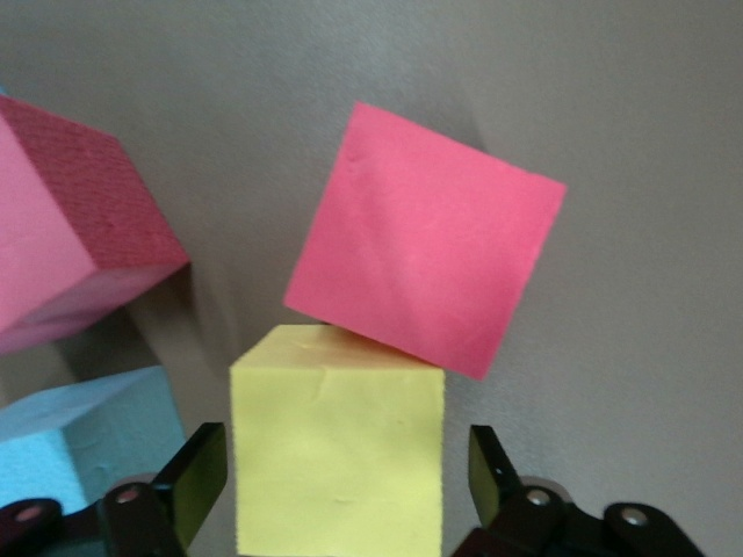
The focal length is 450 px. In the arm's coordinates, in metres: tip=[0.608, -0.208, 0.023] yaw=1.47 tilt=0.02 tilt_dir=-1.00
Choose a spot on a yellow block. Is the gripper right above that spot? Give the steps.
Yellow block: at (339, 412)
Spot straight below the gripper: (346, 453)
Gap right in the image ~ 0.001 m
Gap up in the image ~ 0.028 m
Image right, in the arm's axes = (cos(yaw), sin(yaw)) = (cos(1.47), sin(1.47)) = (0.101, 0.995)
Image up, in the arm's axes = (-sin(yaw), cos(yaw)) = (-0.995, 0.101)
Move = gap right * image right + gap up * image up = 0.001 * (0.101, 0.995) + 0.028 * (-0.995, 0.101) = (-0.028, 0.004) m
Goal = tip + move = (0.608, -0.208) + (-0.028, 0.004) = (0.580, -0.204) m
Distance to move = sqrt((-0.028)**2 + 0.004**2) = 0.028 m
Lined up (within 0.02 m)? 0.028 >= 0.02, so no
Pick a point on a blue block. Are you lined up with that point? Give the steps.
Blue block: at (78, 438)
Spot straight below the gripper: (346, 453)
Gap right in the image ~ -0.081 m
Gap up in the image ~ 0.018 m
Image right, in the arm's axes = (cos(yaw), sin(yaw)) = (cos(1.47), sin(1.47)) = (0.101, 0.995)
Image up, in the arm's axes = (-sin(yaw), cos(yaw)) = (-0.995, 0.101)
Move = gap right * image right + gap up * image up = -0.081 * (0.101, 0.995) + 0.018 * (-0.995, 0.101) = (-0.026, -0.079) m
Goal = tip + move = (0.608, -0.208) + (-0.026, -0.079) = (0.582, -0.287) m
Distance to move = sqrt((-0.026)**2 + (-0.079)**2) = 0.083 m
Lined up (within 0.02 m)? 0.083 >= 0.02, so no
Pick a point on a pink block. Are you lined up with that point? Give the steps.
Pink block: at (430, 231)
Spot straight below the gripper: (346, 453)
Gap right in the image ~ 0.028 m
Gap up in the image ~ 0.080 m
Image right, in the arm's axes = (cos(yaw), sin(yaw)) = (cos(1.47), sin(1.47)) = (0.101, 0.995)
Image up, in the arm's axes = (-sin(yaw), cos(yaw)) = (-0.995, 0.101)
Move = gap right * image right + gap up * image up = 0.028 * (0.101, 0.995) + 0.080 * (-0.995, 0.101) = (-0.077, 0.036) m
Goal = tip + move = (0.608, -0.208) + (-0.077, 0.036) = (0.531, -0.172) m
Distance to move = sqrt((-0.077)**2 + 0.036**2) = 0.085 m
Lined up (within 0.02 m)? 0.085 >= 0.02, so no
